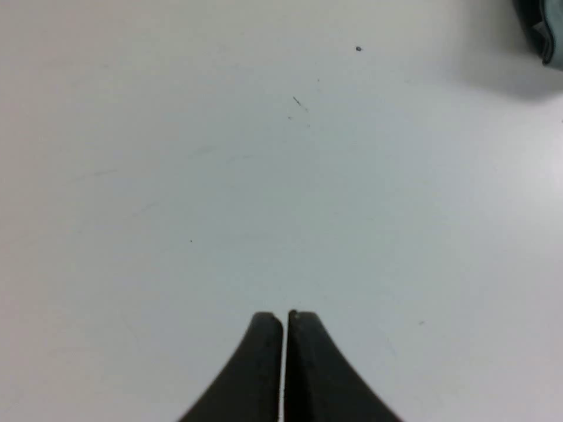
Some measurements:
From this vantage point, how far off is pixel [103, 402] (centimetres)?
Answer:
around 32.3 centimetres
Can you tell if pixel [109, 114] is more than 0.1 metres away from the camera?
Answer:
yes
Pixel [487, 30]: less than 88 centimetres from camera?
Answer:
yes
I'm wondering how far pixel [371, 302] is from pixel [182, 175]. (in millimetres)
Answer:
around 156 millimetres
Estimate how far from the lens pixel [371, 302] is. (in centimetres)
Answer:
around 36.7 centimetres
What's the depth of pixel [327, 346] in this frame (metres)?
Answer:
around 0.097 metres
